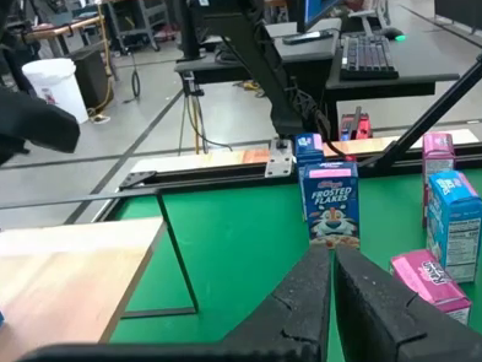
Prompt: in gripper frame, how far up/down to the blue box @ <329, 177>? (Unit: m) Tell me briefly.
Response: It's 0.104 meters down.

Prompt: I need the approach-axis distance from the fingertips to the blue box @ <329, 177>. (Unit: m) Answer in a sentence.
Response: Projected onto the approach axis, the distance from the fingertips to the blue box @ <329, 177> comes to 0.398 meters.

